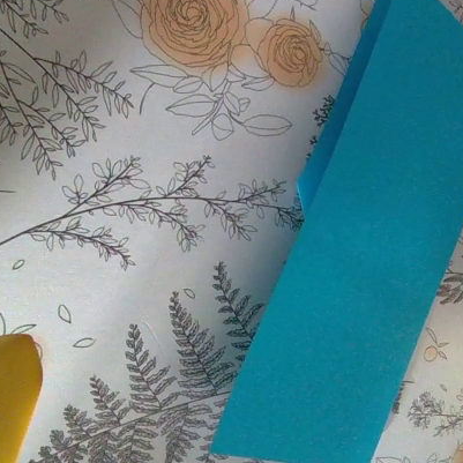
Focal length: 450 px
need to line the fingers up with the paper located at 389,244, which way, left or right?
Right.

How much more must the gripper move forward for its fingers to be level with the paper located at 389,244?
9.0cm.

